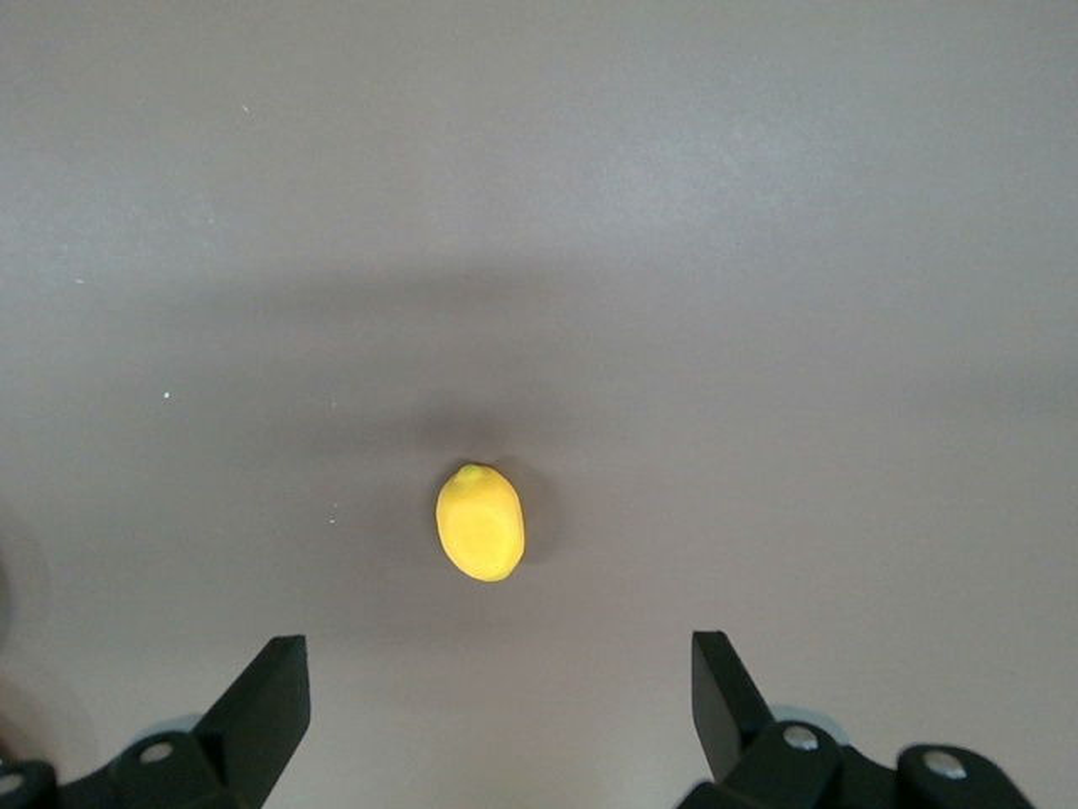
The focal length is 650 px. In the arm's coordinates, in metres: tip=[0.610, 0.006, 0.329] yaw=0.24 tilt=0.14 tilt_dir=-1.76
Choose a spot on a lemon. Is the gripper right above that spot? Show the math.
Lemon: pixel (480, 518)
Spot straight below the gripper: (550, 379)
Error right in the picture ≈ -0.048 m
Error up in the picture ≈ -0.089 m
Picture right, in the arm's axes = (cos(yaw), sin(yaw)) = (cos(0.24), sin(0.24)) = (0.971, 0.238)
Picture up, in the arm's axes = (-sin(yaw), cos(yaw)) = (-0.238, 0.971)
Move = error right × picture right + error up × picture up = -0.048 × (0.971, 0.238) + (-0.089) × (-0.238, 0.971) = (-0.025, -0.098) m
Goal = tip + move = (0.610, 0.006) + (-0.025, -0.098) = (0.585, -0.092) m
Distance to move = √((-0.025)² + (-0.098)²) = 0.101 m
Lined up (within 0.02 m)? 0.101 ≥ 0.02, so no
